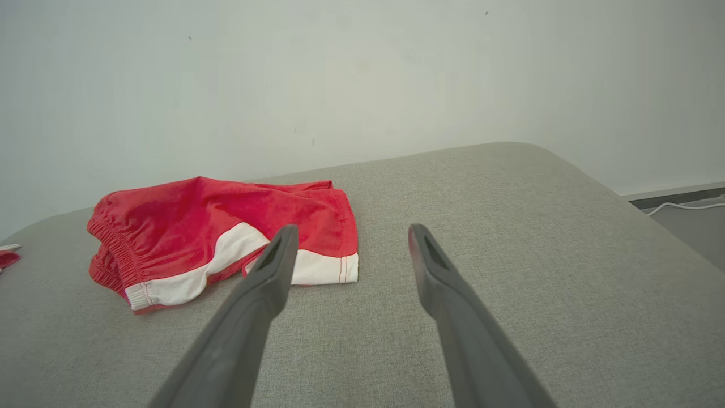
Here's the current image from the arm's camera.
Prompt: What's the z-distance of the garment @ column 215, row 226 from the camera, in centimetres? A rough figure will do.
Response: 28 centimetres

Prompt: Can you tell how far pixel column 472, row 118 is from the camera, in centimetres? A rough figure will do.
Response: 60 centimetres

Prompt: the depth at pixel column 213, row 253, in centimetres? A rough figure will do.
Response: 28 centimetres

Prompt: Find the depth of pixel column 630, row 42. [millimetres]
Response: 526 millimetres

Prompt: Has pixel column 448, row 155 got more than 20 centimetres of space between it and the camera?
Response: yep

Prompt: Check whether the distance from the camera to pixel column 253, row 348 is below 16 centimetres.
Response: yep

